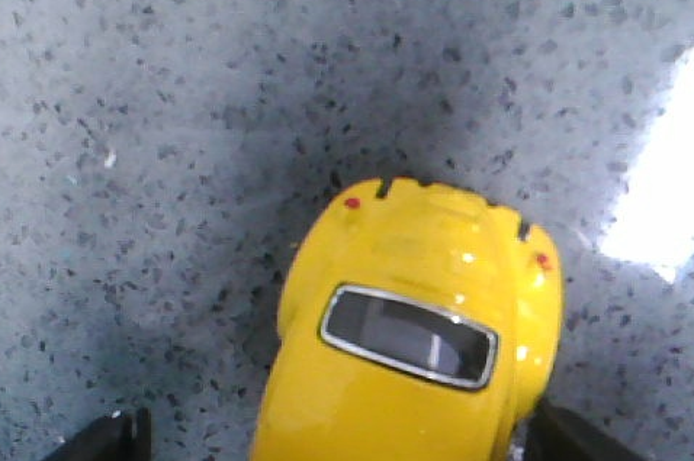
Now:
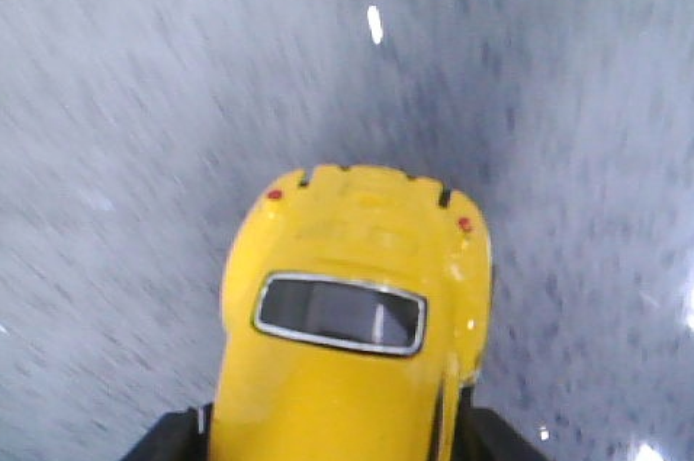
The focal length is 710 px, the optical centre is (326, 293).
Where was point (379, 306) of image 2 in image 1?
moved
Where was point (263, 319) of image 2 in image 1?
moved
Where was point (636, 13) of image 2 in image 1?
out of view
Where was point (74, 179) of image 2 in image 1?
out of view
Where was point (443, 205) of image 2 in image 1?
moved
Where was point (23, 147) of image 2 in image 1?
out of view
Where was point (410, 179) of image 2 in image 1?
moved
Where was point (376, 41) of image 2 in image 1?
out of view
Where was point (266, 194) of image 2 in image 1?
moved
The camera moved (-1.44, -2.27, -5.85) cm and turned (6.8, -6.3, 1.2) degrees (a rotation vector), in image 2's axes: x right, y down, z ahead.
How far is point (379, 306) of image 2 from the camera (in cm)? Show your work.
Match in image 1: it moved, so can't triangulate
Estimated depth: about 11.1 cm
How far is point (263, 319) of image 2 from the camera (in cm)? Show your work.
Match in image 1: it moved, so can't triangulate
Estimated depth: about 11.4 cm
